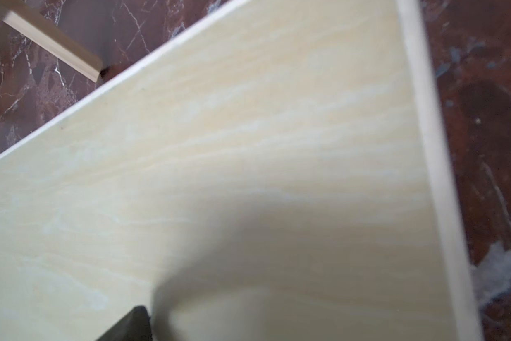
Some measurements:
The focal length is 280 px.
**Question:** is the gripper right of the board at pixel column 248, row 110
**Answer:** yep

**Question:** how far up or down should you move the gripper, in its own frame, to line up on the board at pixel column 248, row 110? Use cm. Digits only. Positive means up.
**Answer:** 6.6

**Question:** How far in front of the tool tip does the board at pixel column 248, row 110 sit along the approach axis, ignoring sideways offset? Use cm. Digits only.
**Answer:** 0.9

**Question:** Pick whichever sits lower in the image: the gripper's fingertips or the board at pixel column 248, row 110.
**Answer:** the gripper's fingertips

